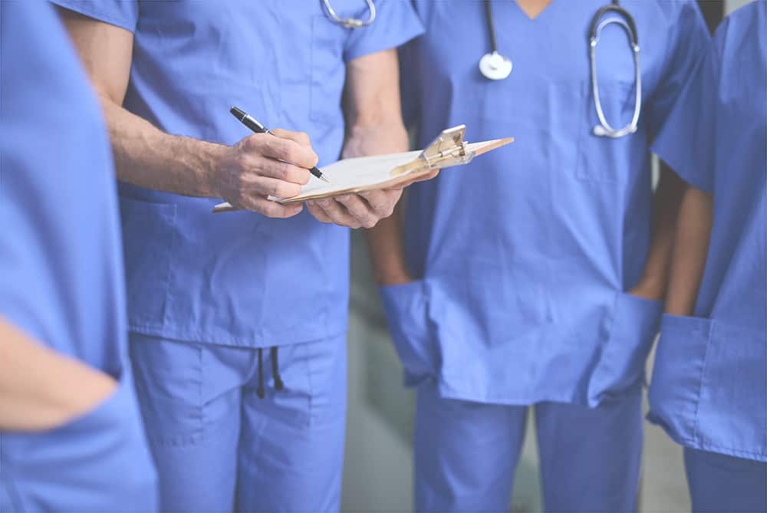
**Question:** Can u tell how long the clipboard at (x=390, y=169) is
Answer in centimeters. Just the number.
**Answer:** 30.0

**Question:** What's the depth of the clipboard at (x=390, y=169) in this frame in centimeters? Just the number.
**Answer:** 114.8

